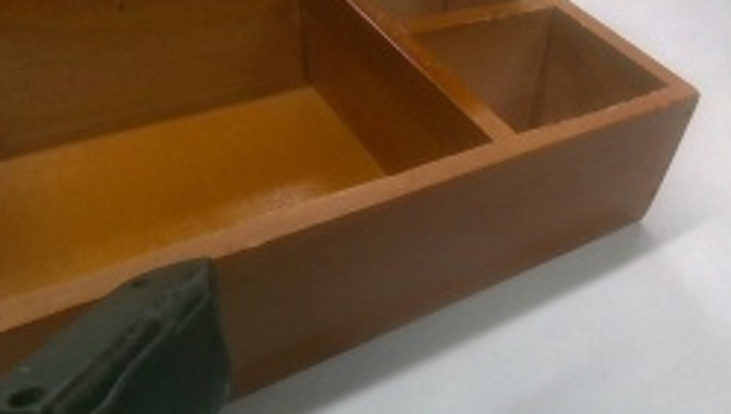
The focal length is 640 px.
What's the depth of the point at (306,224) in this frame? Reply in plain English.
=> I'd estimate 13.3 cm.
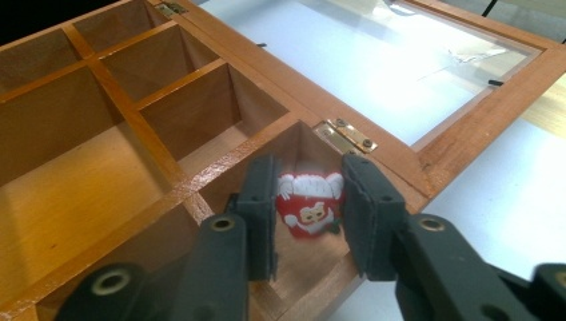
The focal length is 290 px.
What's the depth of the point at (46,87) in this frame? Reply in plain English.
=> I'd estimate 17.1 cm.
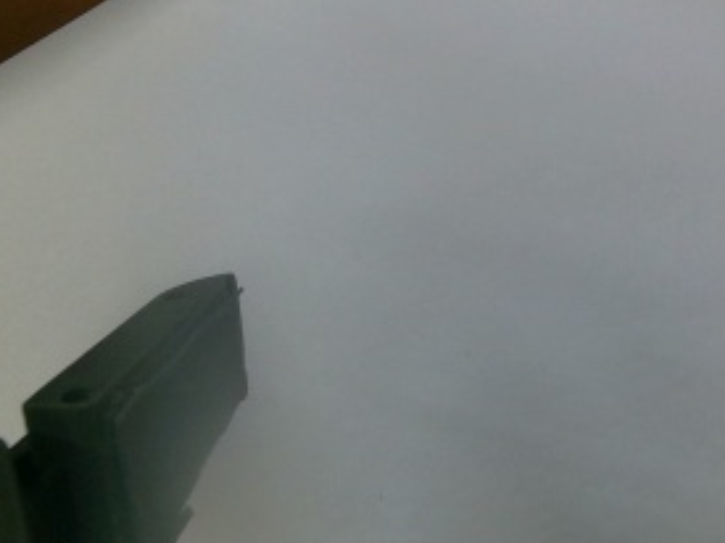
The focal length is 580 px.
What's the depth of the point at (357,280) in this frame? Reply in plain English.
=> I'd estimate 18.0 cm.
